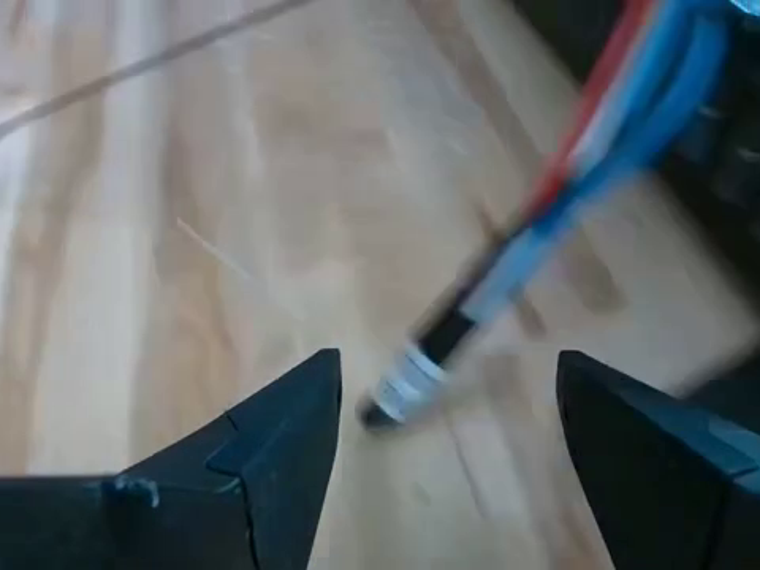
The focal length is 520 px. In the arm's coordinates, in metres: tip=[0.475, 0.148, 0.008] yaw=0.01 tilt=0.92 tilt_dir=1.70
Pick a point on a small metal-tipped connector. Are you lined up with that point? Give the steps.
Small metal-tipped connector: at (409, 380)
Going straight down, the gripper lands at: (460, 401)
Error right in the image ~ -0.011 m
Error up in the image ~ 0.001 m
Image right, in the arm's axes = (cos(yaw), sin(yaw)) = (cos(0.01), sin(0.01)) = (1.000, 0.010)
Image up, in the arm's axes = (-sin(yaw), cos(yaw)) = (-0.010, 1.000)
Move = error right * image right + error up * image up = -0.011 * (1.000, 0.010) + 0.001 * (-0.010, 1.000) = (-0.011, 0.001) m
New position = tip + move = (0.475, 0.148) + (-0.011, 0.001) = (0.464, 0.149) m
Distance to move = sqrt((-0.011)**2 + 0.001**2) = 0.011 m
Lined up (within 0.02 m)? 0.011 < 0.02, so yes
